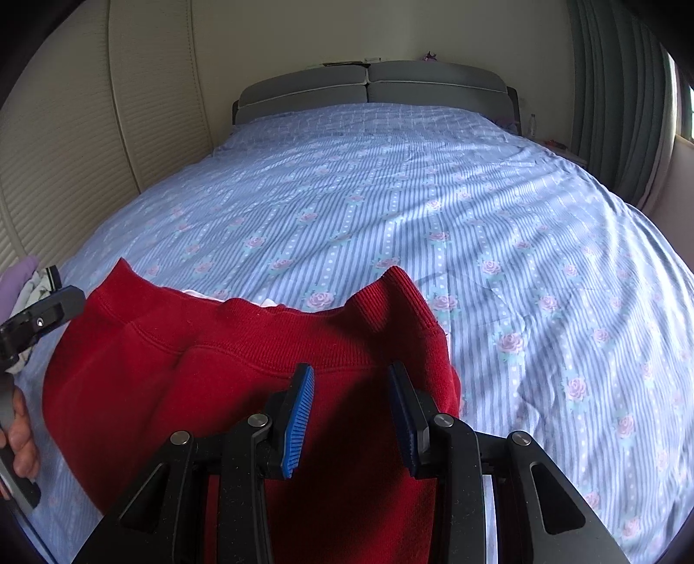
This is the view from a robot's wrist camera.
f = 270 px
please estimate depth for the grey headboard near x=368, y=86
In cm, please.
Depth: 123.9 cm.
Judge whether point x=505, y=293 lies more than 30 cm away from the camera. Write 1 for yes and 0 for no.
0
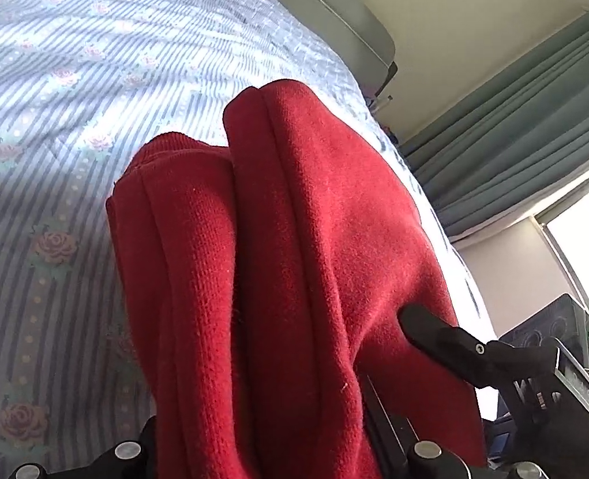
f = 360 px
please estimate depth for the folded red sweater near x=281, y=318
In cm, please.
Depth: 8.0 cm.
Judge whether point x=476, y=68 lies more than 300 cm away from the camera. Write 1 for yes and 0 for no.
0
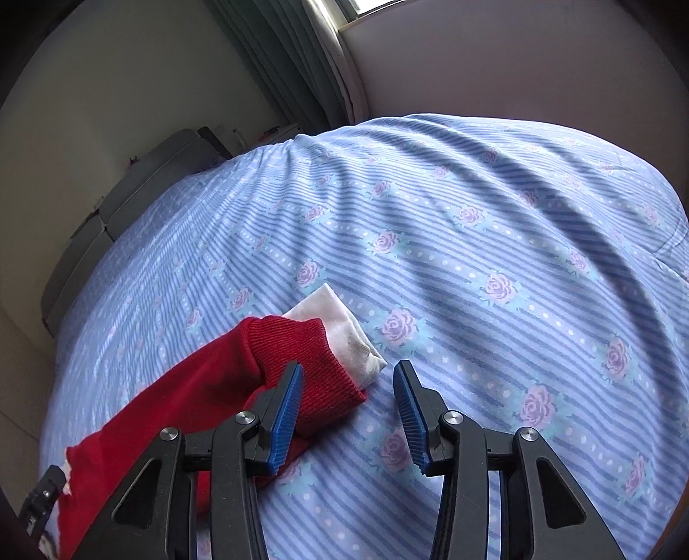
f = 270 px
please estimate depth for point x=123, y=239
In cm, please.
Depth: 101.8 cm.
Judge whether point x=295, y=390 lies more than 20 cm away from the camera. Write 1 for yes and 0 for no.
0
